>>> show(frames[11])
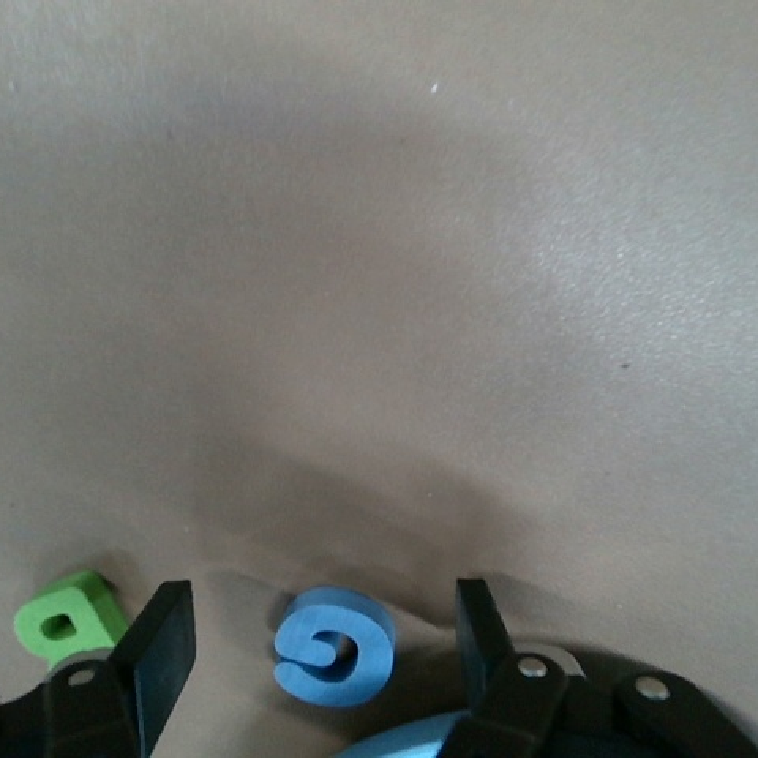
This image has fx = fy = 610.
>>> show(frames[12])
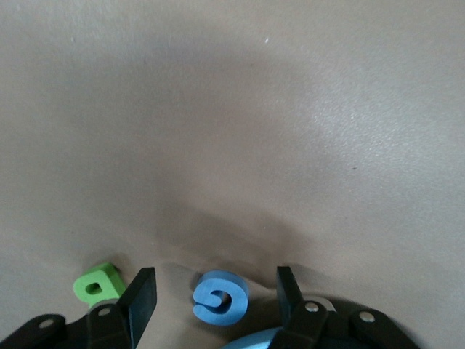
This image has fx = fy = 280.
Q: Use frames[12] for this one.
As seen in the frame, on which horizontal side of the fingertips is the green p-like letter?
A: Left.
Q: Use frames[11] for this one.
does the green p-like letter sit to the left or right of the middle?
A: Left.
